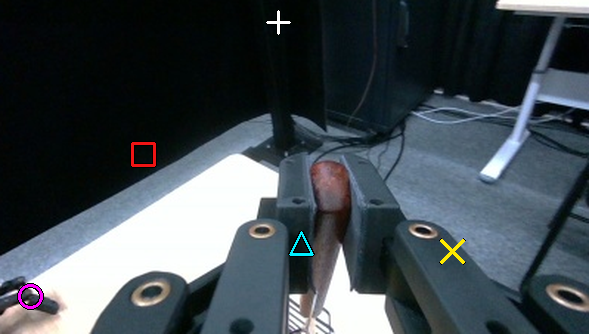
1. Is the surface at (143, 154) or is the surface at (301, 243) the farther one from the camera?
surface at (143, 154)
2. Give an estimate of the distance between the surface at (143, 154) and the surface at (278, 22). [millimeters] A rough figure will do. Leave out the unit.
782
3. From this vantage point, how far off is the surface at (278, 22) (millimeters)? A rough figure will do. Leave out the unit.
1357
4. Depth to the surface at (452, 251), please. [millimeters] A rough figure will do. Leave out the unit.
63
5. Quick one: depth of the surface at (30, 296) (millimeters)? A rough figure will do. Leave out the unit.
454
